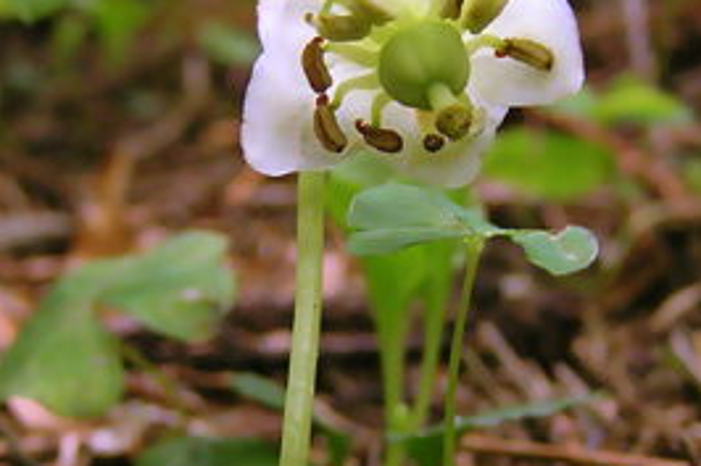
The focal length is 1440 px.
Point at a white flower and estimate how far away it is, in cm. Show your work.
Position in the image: (404, 48)
Edges: (246, 96), (567, 3)
Size in pixels = √((567 - 246)² + (96 - 3)²) = 334 px
Real size ≈ 1.9 cm
Depth = focal length · real size / size in pixels = 1440 · 1.9 / 334 = 8.2 cm
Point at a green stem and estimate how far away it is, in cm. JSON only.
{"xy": [293, 456], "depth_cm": 8.0}
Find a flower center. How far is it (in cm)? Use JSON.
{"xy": [404, 56], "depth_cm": 8.0}
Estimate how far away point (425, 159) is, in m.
0.086
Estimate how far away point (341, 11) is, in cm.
8.2
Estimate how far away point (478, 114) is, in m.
0.084
